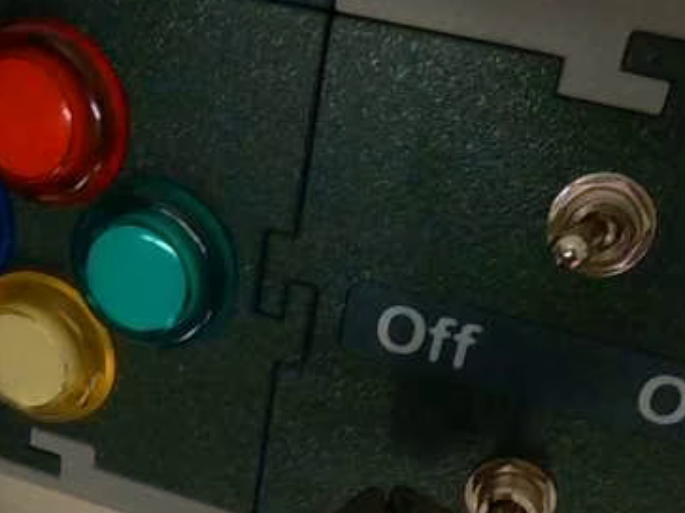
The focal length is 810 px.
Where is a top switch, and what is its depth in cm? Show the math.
Location: (595, 231)
Edge pixels: (546, 225), (657, 225)
Span in the image = 657 - 546 = 111 px
Real span ~ 1.7 cm
Depth = focal length * real span / span in the image = 810 * 1.7 / 111 = 12.4 cm
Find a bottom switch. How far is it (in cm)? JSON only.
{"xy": [508, 498], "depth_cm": 14.9}
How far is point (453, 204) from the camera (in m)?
0.136
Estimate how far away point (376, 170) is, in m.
0.137
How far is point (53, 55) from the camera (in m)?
0.137
